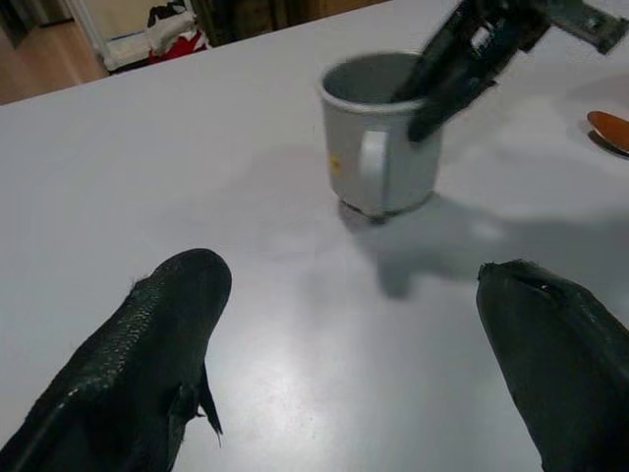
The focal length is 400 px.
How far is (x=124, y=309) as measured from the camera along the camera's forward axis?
70 mm

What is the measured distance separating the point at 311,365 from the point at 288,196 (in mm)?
156

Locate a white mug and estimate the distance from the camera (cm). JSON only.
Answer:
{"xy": [378, 138], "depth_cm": 24.1}

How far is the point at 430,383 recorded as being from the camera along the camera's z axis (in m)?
0.225

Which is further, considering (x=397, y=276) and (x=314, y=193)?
(x=314, y=193)

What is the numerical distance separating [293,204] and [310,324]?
11.8 cm

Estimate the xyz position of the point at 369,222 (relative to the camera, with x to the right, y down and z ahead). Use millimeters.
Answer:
(41, -12, 314)

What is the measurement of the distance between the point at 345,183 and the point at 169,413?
9.24 inches

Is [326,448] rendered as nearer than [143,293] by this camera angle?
No

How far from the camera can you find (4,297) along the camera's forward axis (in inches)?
11.70

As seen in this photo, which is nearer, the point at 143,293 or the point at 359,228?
the point at 143,293

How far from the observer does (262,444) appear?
209 mm

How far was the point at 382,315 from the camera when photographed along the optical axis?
0.258m

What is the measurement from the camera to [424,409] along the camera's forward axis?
0.216 meters

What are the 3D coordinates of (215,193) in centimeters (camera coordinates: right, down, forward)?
(-9.1, -4.0, 35.7)

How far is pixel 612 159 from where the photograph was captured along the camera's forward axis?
34.3 centimetres

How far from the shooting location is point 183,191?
36.3 centimetres

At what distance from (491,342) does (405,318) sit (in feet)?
0.517
